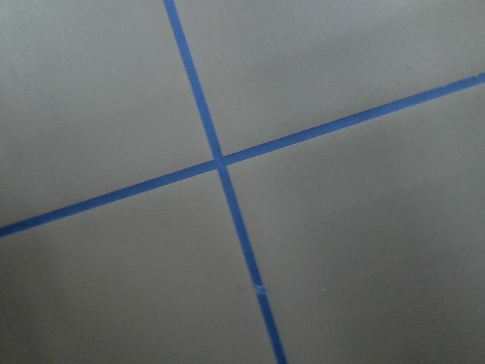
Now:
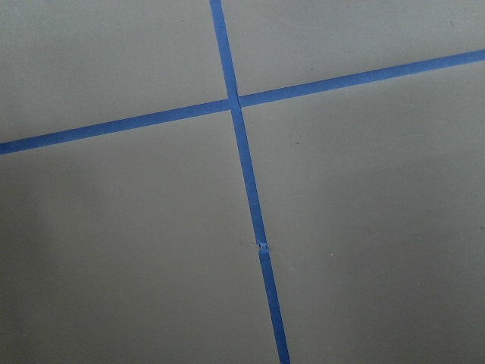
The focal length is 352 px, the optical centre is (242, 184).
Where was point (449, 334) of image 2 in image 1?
[446, 353]
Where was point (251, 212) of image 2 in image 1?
[246, 259]
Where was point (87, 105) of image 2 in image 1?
[90, 179]
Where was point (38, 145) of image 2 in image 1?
[51, 220]
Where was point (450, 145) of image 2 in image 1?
[422, 177]
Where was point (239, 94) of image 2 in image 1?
[223, 154]
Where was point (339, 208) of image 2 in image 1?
[326, 246]
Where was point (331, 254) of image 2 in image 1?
[324, 289]
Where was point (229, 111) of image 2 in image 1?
[215, 170]
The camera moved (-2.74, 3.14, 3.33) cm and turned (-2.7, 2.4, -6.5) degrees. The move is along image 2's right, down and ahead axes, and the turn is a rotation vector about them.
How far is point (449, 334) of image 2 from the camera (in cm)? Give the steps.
Match in image 1: (446, 353)
Lens distortion: small
Corrected for the turn = (446, 353) rotated by (2.7, -2.4, 6.5) degrees = (404, 350)
Shift in x = 404 - 449 = -45 px
Pixels from centre = 404 - 242 = 162 px
Depth = (focal length · move right - pixels from centre · move ahead) / shift = (352 · (-2.74) - 162 · 3.33) / (-45) = (-964.48 - 539.46) / (-45) = -1503.94 / (-45) = 33.4 cm
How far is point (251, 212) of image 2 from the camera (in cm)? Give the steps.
Match in image 1: (246, 259)
Lens distortion: small
Corrected for the turn = (246, 259) rotated by (2.7, -2.4, 6.5) degrees = (224, 241)
Shift in y = 241 - 212 = 29 px
Pixels from centre = 241 - 184 = 57 px
Depth = (focal length · move down - pixels from centre · move ahead) / shift = (352 · 3.14 - 57 · 3.33) / 29 = (1105.28 - 189.81) / 29 = 915.47 / 29 = 31.6 cm
